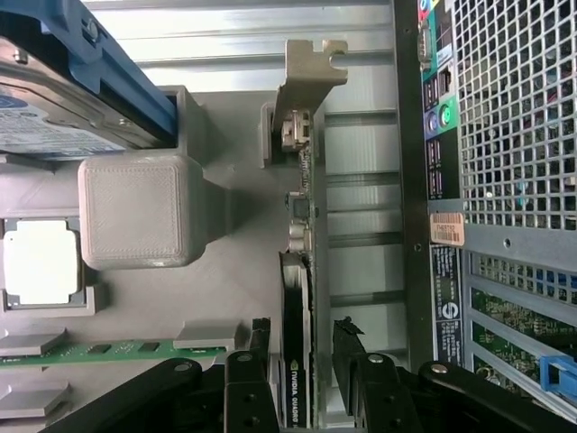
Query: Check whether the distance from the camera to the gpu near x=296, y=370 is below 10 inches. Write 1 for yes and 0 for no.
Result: 1
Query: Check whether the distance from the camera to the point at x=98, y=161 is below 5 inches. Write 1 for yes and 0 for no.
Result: 1
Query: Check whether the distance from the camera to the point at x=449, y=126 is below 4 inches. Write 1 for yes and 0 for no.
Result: 0
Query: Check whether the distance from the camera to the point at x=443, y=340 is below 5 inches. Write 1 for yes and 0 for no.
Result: 0
